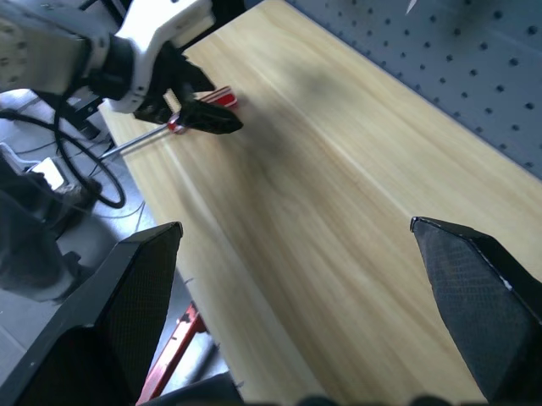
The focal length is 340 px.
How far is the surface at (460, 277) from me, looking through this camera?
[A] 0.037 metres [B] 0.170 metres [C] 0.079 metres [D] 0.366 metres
[C] 0.079 metres
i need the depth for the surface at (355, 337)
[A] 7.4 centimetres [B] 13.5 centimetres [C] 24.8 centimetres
[C] 24.8 centimetres
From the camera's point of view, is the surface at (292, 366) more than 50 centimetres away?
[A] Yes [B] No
[B] No
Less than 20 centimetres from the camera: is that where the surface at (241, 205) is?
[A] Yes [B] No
[B] No
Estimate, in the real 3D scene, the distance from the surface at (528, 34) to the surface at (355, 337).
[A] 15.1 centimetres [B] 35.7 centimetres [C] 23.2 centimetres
[C] 23.2 centimetres
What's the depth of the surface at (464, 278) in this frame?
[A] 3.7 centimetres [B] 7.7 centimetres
[B] 7.7 centimetres
